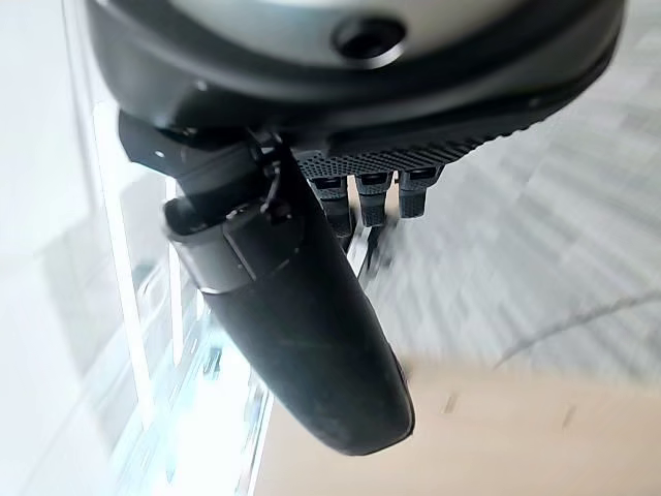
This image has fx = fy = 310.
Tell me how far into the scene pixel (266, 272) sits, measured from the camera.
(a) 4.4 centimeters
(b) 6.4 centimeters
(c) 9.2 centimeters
b

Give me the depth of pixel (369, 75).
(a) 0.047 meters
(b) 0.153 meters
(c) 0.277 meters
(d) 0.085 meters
a

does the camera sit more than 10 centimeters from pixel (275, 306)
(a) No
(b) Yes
a

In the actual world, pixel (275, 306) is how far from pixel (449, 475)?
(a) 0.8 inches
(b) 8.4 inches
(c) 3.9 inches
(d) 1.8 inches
b

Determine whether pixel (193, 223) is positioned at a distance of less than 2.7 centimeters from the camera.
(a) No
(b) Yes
a

